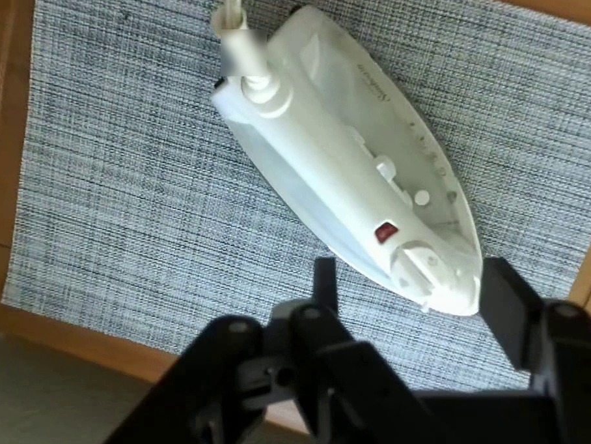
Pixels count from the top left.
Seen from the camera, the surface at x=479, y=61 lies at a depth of 315 millimetres.
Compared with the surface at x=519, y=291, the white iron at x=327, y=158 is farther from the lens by 94 millimetres.
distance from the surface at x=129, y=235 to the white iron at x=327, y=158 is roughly 223 millimetres
